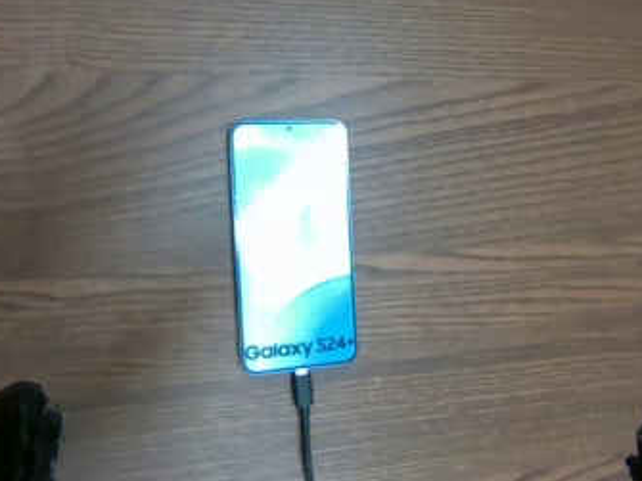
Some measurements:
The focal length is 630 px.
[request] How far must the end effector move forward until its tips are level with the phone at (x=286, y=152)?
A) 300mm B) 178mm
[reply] A)
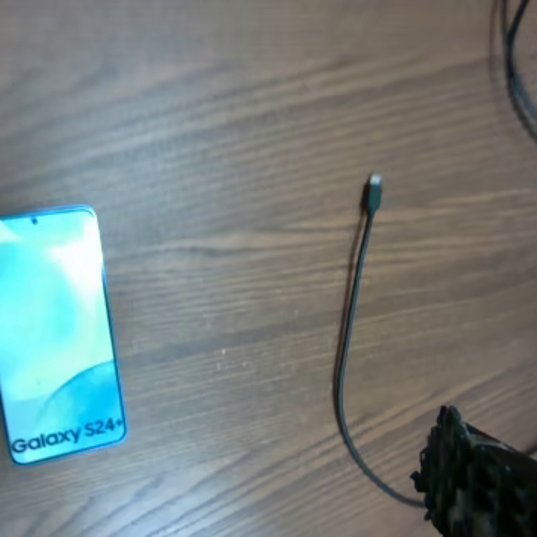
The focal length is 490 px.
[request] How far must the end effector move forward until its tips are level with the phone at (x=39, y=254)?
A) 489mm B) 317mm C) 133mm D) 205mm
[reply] D)
